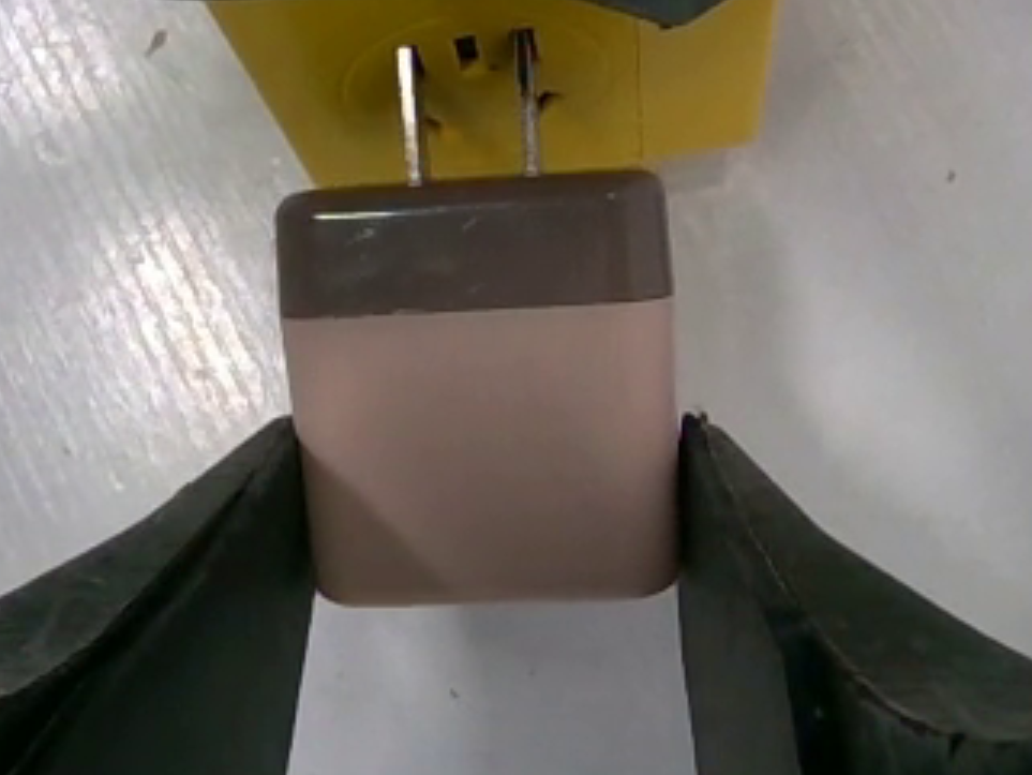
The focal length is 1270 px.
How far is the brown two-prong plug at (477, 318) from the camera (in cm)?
13.2
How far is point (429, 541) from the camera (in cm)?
13.1
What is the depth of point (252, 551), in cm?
11.4
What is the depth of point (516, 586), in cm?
13.2
